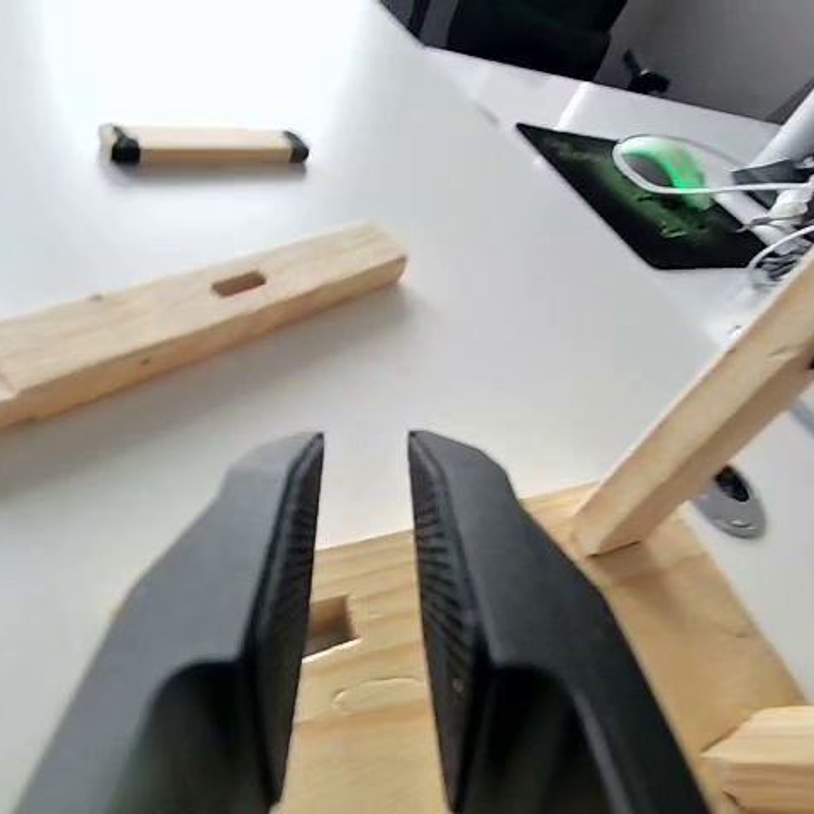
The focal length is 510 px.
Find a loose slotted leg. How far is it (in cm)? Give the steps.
Position in the image: (141, 324)
Opposite edges: (138, 285), (163, 373)
Size in the image = √((163 - 138)² + (373 - 285)²) = 91 px
Actual size ≈ 4.0 cm
Depth = focal length × actual size / size in the image = 510 × 4.0 / 91 = 22.4 cm
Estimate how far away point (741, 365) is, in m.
0.149
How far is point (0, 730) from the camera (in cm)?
14.1
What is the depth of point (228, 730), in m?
0.060
